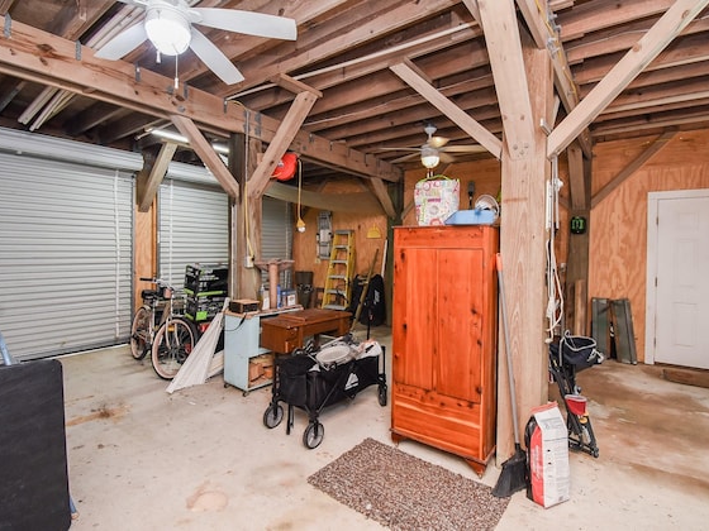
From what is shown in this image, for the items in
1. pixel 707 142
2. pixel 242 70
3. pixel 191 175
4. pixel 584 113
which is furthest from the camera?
pixel 191 175

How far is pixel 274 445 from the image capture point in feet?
8.58

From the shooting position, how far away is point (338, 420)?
303 centimetres

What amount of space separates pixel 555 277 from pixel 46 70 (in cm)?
356

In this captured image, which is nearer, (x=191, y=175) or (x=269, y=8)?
(x=269, y=8)

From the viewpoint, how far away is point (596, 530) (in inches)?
72.6

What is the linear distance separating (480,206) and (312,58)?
5.21ft

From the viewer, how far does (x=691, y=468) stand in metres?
2.37

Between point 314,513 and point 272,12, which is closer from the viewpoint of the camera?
point 314,513

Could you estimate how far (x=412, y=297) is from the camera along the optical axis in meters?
2.56

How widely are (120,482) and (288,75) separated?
3.04 metres

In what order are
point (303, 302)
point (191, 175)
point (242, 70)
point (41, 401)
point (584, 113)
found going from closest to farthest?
point (41, 401), point (584, 113), point (242, 70), point (191, 175), point (303, 302)

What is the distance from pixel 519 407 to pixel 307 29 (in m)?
2.82

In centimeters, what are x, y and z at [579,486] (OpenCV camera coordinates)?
(129, 127, 219)

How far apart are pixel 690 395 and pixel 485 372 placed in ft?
9.30

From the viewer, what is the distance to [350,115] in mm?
3959

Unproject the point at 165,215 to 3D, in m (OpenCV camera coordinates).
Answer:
(-2.76, -0.73, 5.56)

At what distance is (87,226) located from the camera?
15.8 feet

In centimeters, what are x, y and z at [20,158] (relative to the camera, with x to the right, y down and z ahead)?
(-372, -119, 427)

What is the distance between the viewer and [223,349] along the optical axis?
391 centimetres

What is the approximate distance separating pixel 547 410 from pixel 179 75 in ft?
11.8

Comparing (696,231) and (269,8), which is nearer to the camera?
(269,8)

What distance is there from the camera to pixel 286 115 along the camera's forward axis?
3.61 meters
